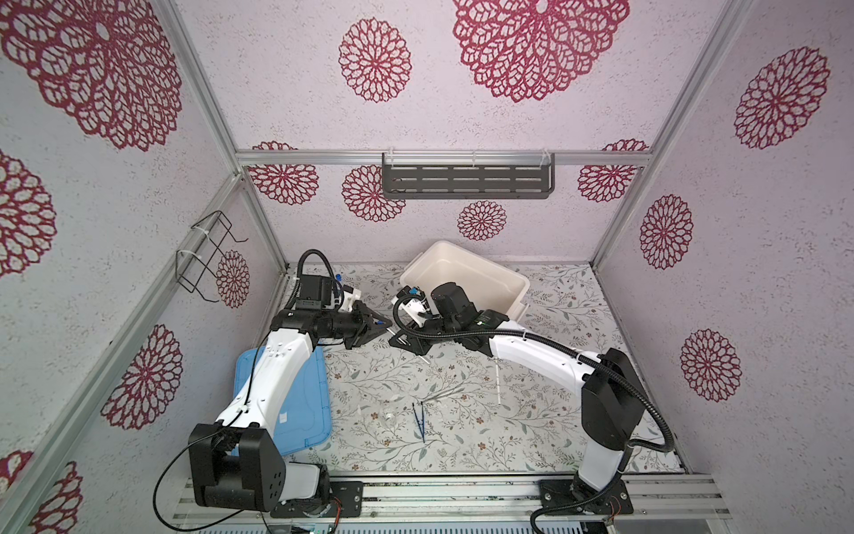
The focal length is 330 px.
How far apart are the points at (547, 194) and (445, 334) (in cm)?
54.6
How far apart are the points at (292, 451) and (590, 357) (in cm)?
72.6
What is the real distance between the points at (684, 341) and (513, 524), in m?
0.64
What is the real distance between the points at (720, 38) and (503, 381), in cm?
94.6
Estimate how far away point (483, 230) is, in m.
1.18
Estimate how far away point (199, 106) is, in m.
0.82
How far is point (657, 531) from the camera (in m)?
0.72
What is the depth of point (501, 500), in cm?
77.0
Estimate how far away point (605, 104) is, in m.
0.86
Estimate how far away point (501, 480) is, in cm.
78.7
